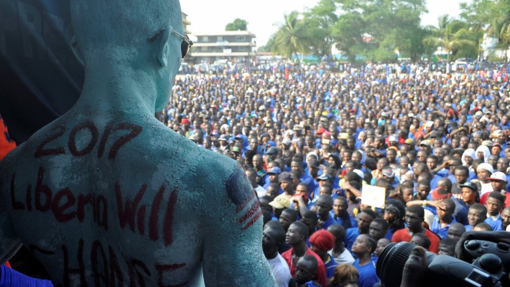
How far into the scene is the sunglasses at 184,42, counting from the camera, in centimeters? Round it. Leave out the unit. 253
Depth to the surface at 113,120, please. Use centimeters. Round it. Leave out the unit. 243
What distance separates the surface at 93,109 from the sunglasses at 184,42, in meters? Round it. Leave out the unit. 0.38
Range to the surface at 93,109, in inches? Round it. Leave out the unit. 96
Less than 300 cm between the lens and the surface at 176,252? yes
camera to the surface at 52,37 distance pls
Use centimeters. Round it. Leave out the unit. 278
